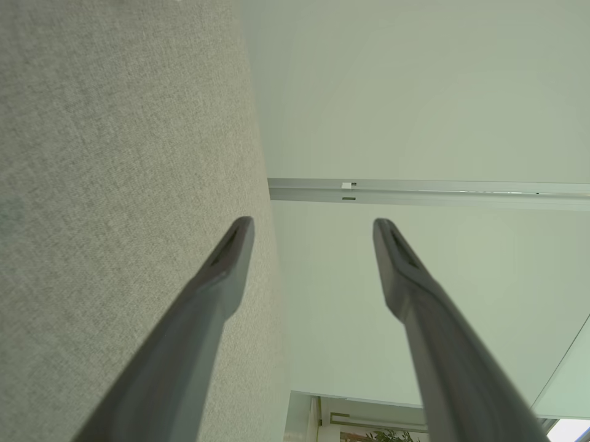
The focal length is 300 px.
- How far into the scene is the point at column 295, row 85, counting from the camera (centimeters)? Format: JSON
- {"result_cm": 64.8}
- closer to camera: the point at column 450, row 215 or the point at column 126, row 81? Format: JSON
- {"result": "point at column 126, row 81"}
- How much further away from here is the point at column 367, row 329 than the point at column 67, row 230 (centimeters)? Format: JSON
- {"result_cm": 92.3}
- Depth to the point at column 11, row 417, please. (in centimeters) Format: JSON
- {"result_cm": 11.6}
